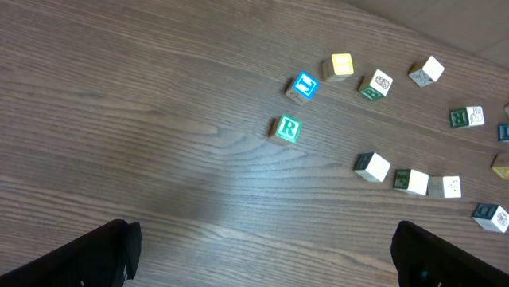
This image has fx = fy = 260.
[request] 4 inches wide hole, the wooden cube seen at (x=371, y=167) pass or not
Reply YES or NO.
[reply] YES
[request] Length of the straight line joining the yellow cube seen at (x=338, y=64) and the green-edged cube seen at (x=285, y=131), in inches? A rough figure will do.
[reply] I'd say 5 inches.
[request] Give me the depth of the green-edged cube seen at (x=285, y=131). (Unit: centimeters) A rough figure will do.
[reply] I'd say 33 centimeters.
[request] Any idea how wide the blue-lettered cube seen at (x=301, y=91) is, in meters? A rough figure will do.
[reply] Looks like 0.03 meters.
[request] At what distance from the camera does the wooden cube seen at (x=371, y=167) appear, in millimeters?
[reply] Estimated at 354 millimeters.
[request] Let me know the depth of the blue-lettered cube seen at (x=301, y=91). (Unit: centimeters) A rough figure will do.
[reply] Somewhere near 34 centimeters.
